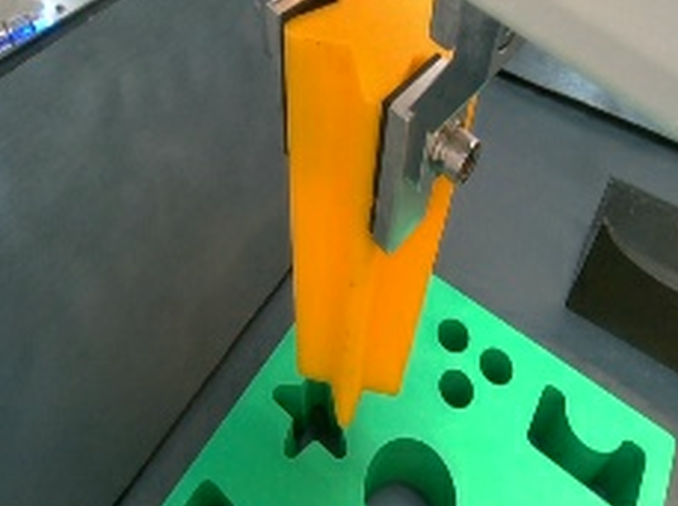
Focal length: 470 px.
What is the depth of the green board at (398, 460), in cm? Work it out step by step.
Real size ≈ 28.3 cm
Edges: (196, 460), (670, 460)
Apparent size = 670 − 196 = 474 px
Depth = focal length × real size / apparent size = 470 × 28.3 / 474 = 28.1 cm
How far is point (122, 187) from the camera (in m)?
0.331
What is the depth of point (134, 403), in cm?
32.4
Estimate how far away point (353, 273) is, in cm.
16.5
